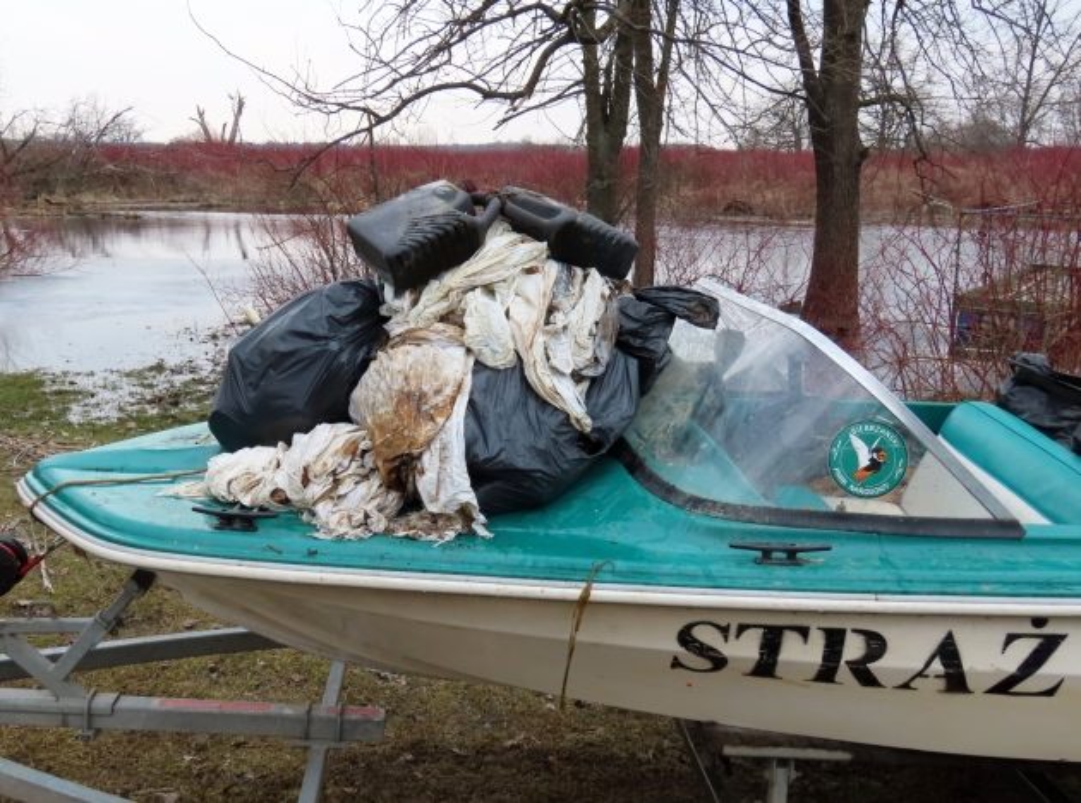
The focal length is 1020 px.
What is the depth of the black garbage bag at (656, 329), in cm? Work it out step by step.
Endpoints: (644, 288), (644, 394)
Real size ≈ 28.5 cm
Size in pixels = 394 − 288 = 106 px
Depth = focal length × real size / size in pixels = 1020 × 28.5 / 106 = 274.2 cm
